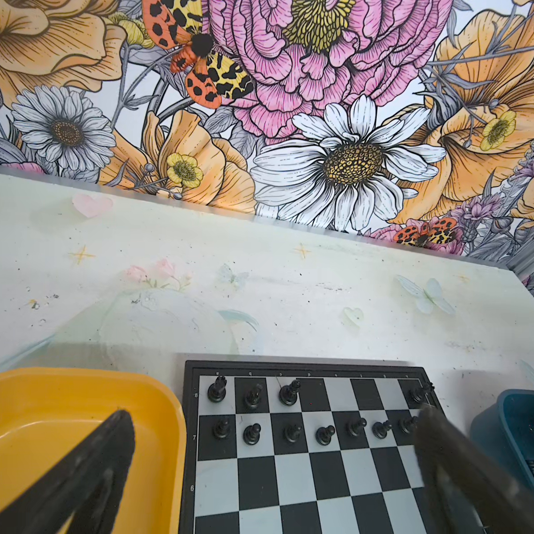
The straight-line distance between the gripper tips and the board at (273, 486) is 22.2 cm.
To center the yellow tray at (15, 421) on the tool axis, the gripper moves 21.0 cm to the left and 13.3 cm down.
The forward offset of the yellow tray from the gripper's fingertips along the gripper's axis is 10.3 cm.
